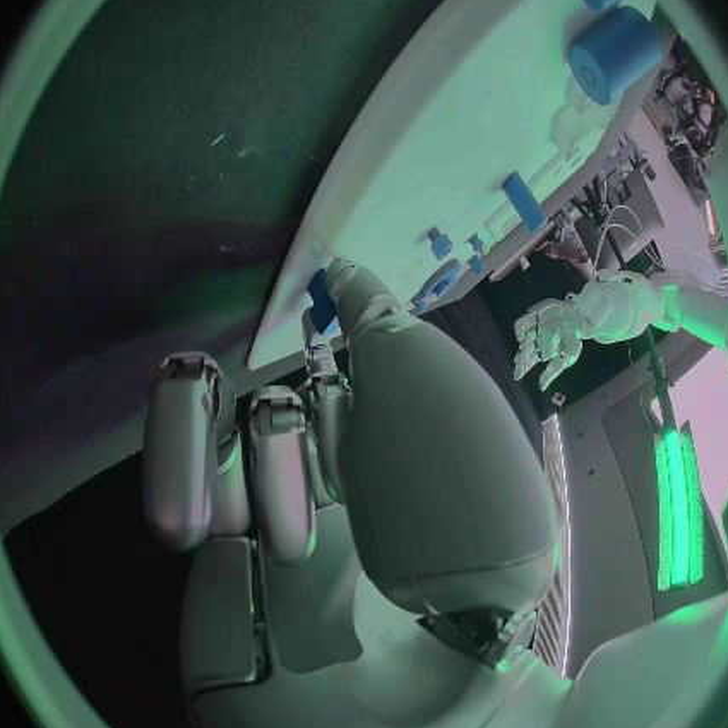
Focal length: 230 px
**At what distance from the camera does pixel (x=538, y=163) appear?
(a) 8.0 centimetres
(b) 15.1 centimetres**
b

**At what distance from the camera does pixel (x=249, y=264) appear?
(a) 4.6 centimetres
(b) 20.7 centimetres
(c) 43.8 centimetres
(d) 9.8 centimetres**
d

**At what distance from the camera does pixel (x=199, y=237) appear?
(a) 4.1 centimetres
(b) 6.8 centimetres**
b

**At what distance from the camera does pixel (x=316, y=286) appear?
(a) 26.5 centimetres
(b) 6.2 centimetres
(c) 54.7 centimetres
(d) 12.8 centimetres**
d

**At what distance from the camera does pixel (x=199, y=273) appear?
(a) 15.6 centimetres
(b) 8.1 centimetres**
b

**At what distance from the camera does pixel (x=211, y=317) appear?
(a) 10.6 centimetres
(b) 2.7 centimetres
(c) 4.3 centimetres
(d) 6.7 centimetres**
a

